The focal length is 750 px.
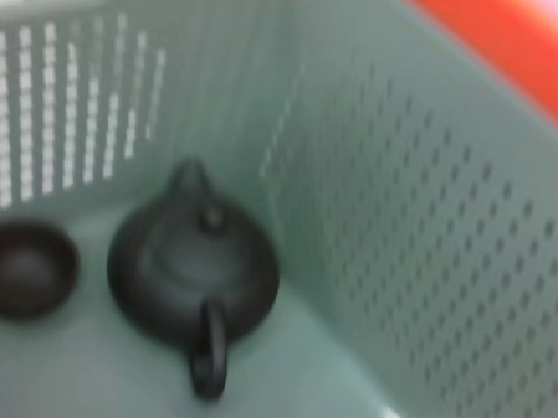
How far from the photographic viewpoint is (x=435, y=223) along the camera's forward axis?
0.310 m

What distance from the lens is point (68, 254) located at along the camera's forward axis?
1.180 ft

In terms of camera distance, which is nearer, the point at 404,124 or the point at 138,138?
the point at 404,124

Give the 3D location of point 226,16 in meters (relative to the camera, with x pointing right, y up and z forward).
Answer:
(-0.023, 0.085, 0.336)

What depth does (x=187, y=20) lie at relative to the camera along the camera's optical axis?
33.1cm

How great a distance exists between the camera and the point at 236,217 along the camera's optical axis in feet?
1.196

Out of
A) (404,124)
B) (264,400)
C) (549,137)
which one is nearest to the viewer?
(549,137)

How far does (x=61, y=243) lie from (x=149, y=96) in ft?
0.271

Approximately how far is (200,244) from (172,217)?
0.070ft

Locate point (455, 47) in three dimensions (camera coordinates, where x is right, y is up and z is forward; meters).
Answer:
(0.063, 0.058, 0.274)

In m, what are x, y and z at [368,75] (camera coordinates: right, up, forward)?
(0.036, 0.055, 0.310)

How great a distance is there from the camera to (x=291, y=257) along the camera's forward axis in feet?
1.296

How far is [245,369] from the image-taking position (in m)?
0.365

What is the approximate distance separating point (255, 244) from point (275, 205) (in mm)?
35

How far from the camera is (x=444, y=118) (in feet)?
0.948

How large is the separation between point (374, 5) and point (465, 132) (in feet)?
0.199

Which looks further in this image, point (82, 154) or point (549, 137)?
point (82, 154)

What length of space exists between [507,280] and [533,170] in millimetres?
49

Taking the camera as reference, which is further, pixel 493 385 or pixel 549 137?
pixel 493 385

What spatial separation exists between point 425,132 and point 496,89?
1.46 inches

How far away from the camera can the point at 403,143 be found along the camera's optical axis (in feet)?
1.013

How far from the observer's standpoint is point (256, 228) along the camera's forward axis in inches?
14.64

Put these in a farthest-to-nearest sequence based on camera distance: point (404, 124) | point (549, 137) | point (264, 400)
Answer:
1. point (264, 400)
2. point (404, 124)
3. point (549, 137)
